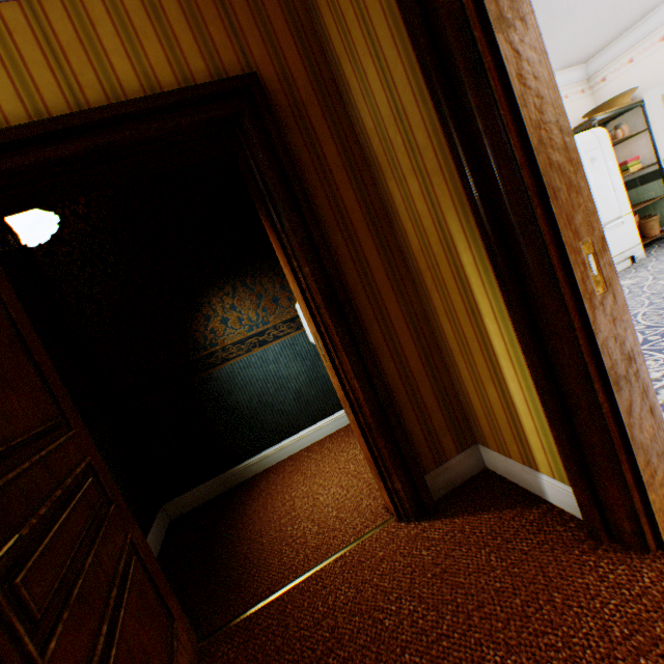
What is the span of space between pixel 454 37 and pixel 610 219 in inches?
204

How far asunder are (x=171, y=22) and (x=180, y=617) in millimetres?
2836

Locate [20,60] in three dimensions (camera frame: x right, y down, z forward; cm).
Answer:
(-133, -115, 141)

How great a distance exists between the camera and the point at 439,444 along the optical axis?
1956 mm

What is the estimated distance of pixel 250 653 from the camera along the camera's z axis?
58.8 inches

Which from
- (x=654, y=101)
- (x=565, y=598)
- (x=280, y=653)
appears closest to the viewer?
(x=565, y=598)

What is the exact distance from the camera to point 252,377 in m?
3.27

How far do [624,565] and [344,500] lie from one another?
1477 mm

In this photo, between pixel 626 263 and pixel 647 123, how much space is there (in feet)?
7.87

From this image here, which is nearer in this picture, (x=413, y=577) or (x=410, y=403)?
(x=413, y=577)

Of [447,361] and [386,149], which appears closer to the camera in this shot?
[386,149]

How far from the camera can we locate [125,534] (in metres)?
1.42

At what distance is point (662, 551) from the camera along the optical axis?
1.22 meters

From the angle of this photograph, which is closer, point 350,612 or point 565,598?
point 565,598

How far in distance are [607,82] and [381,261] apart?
679 cm

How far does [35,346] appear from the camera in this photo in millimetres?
1448

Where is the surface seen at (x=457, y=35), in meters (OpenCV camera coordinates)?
(0.39, -0.93, 1.05)

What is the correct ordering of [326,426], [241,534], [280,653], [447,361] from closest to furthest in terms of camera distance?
[280,653] < [447,361] < [241,534] < [326,426]

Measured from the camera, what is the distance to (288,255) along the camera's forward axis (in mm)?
1728

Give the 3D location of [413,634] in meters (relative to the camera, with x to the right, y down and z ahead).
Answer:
(0.32, 1.18, 1.29)

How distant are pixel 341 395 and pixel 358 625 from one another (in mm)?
1006

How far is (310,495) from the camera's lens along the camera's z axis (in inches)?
99.0

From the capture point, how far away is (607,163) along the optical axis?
4.73 metres
